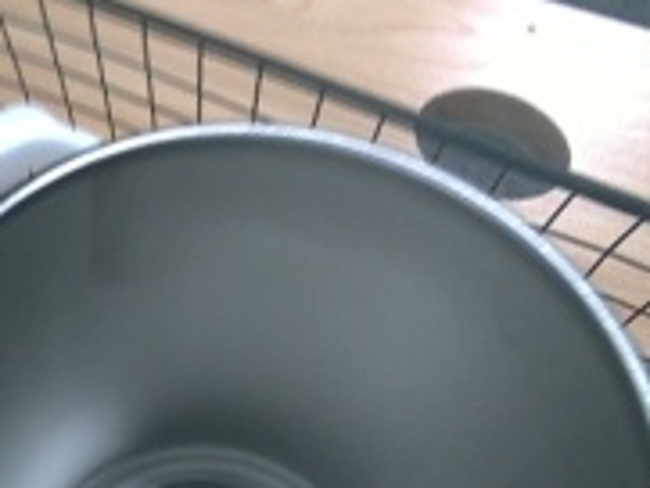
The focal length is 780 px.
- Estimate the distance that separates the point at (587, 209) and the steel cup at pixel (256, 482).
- I get 17.5cm.
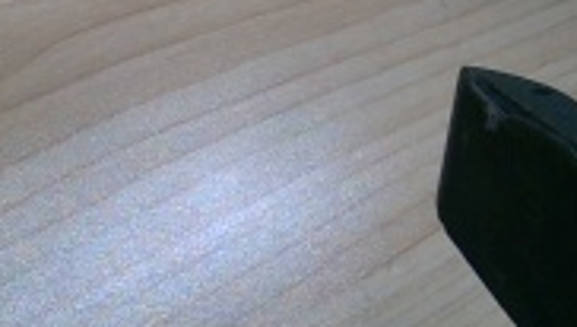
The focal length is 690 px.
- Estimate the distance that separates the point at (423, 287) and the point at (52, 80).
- I get 8.6cm.
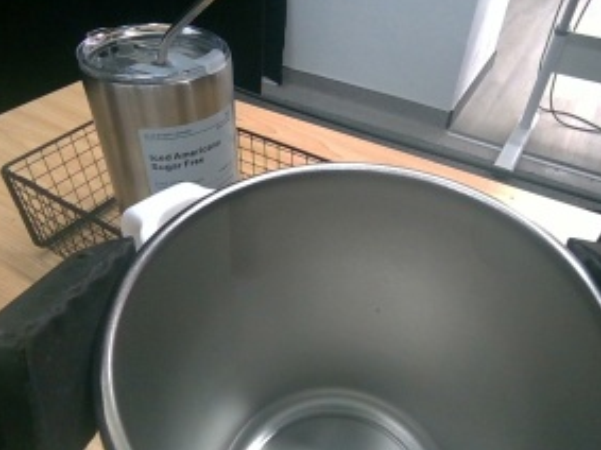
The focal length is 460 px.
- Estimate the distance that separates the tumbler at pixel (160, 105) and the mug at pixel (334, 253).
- I get 18.6cm.
